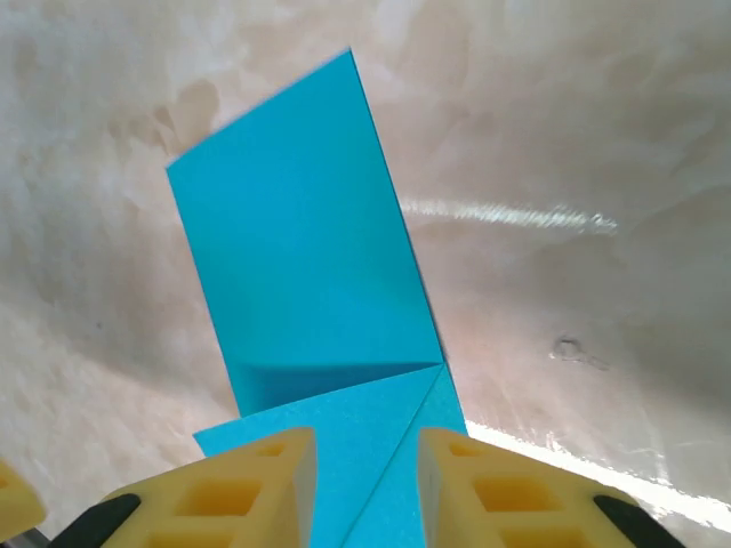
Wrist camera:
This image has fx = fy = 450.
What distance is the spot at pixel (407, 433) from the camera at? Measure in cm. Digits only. 14.4
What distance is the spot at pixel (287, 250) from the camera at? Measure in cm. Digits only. 16.0
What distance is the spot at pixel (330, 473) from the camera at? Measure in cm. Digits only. 16.2
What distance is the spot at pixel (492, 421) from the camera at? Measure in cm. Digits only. 12.9
